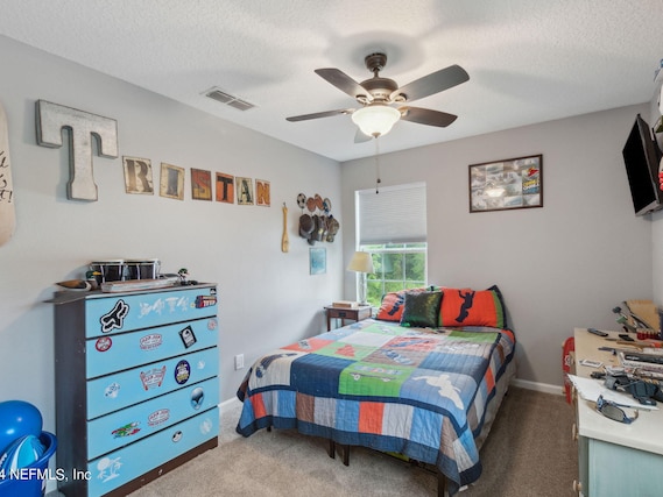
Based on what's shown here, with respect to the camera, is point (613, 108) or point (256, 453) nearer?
point (256, 453)

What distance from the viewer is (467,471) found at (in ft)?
5.72

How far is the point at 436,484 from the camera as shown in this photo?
1.98 meters

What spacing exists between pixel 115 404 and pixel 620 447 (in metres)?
2.26

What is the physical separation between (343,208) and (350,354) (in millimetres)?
2413

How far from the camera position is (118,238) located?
2351 mm

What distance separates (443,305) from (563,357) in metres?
1.05

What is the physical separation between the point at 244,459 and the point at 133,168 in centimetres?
209

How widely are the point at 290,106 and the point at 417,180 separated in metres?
1.80

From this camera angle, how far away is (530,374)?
3.30m

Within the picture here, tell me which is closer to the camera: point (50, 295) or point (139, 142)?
point (50, 295)

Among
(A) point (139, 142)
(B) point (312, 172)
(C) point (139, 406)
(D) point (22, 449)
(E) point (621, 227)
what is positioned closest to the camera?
(D) point (22, 449)

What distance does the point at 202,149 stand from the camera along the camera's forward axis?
114 inches

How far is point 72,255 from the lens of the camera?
2130 millimetres

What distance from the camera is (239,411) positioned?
9.91 ft

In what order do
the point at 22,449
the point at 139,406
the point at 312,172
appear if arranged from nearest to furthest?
the point at 22,449 < the point at 139,406 < the point at 312,172

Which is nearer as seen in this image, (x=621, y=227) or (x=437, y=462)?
(x=437, y=462)

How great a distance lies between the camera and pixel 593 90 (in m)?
2.57

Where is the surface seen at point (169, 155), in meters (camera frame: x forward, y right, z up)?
(2.67, -1.23, 0.71)

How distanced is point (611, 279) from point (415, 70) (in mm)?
2428

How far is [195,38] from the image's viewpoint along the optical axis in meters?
1.93

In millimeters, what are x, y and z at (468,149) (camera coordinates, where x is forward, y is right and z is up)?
(3628, 1430, 1030)

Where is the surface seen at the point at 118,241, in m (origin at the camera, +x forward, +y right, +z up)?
(2.35, -1.42, 0.05)
